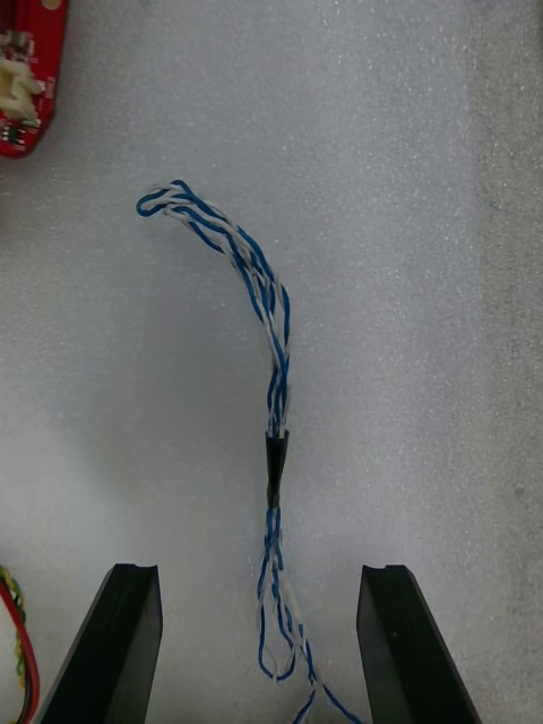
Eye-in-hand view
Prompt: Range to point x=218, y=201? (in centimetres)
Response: Somewhere near 10.3 centimetres.

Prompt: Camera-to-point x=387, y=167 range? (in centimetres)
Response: 10.3 centimetres from the camera.

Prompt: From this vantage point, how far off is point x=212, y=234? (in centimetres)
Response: It's about 10.5 centimetres away.

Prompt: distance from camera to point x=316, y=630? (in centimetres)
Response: 13.9 centimetres, roughly.

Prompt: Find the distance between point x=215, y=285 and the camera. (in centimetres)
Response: The depth is 10.9 centimetres.

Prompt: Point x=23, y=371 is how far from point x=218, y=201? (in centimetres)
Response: ~6.5 centimetres

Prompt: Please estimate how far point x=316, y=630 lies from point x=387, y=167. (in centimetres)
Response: About 13.5 centimetres.

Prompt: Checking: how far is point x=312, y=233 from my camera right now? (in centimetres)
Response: Its depth is about 10.6 centimetres.

